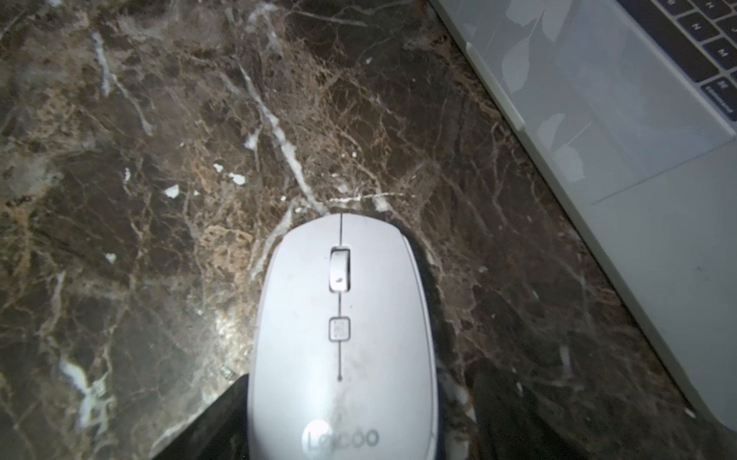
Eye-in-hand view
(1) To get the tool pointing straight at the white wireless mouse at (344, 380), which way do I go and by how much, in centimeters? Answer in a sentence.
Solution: Go 0.6 cm left and 2.1 cm up.
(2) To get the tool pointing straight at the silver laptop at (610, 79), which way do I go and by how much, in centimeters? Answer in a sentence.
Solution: Go 12.2 cm right and 9.6 cm up.
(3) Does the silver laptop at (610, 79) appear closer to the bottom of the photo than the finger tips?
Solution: No.
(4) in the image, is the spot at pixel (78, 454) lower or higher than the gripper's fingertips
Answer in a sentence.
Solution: The spot at pixel (78, 454) is lower in the image.
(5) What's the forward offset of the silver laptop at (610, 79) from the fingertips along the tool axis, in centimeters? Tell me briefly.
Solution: Around 8.7 cm to go.
